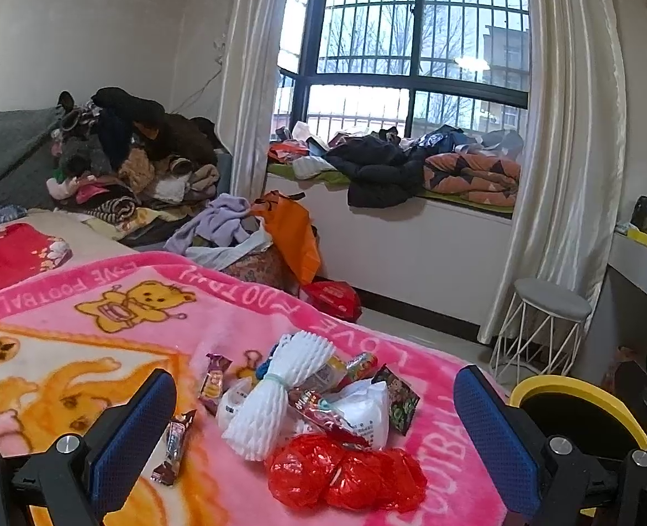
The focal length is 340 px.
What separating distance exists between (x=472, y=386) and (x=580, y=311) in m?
1.290

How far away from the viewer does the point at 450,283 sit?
161.3cm

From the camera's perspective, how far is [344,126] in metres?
2.485

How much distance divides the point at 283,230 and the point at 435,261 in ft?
2.504

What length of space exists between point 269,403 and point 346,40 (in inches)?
111.58

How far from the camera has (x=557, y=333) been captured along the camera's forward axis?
1.200 metres

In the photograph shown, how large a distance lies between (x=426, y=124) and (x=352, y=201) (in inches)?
38.57

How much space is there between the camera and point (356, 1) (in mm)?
2203

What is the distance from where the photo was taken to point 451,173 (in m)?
1.511

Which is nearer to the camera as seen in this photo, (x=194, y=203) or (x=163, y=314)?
(x=163, y=314)

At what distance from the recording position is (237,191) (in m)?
1.903

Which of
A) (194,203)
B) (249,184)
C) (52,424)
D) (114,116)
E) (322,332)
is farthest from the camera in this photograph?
(249,184)

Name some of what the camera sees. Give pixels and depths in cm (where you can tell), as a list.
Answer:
- dark green wrapper [399, 400]: 35.1 cm
- white foam net [280, 394]
- crumpled red plastic bag [347, 474]: 22.6 cm
- white wire stool [543, 328]
- white packet [363, 411]: 27.7 cm
- pink blanket [35, 400]: 26.5 cm

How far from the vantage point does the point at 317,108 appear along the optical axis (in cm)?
257.3

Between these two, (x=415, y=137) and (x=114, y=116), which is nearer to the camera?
(x=114, y=116)

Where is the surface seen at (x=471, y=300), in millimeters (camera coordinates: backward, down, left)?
(-1569, 177, -731)

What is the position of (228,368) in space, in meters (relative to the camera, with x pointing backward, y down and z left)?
(-0.413, 0.135, 0.122)

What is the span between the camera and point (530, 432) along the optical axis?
0.231 feet
